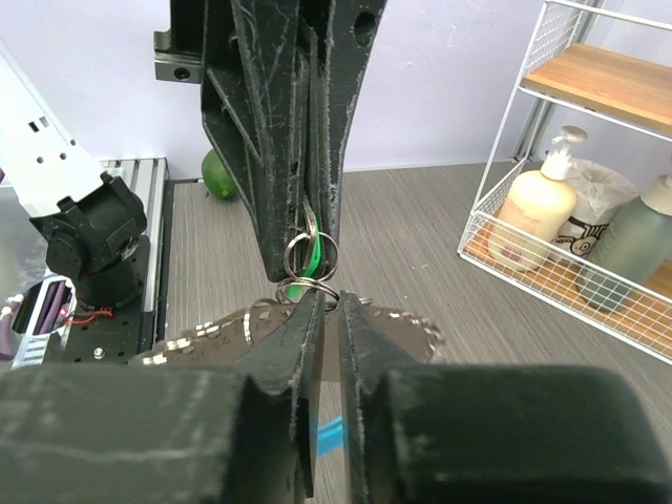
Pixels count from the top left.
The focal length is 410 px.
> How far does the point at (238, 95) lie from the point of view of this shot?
14.5 centimeters.
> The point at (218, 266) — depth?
53.0 centimeters.
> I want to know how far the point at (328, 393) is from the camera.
41.2 centimeters.
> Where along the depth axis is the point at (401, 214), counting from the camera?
64.4 centimeters.
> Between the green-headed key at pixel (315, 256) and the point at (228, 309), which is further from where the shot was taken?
The point at (228, 309).
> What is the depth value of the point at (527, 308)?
51.9 centimeters.
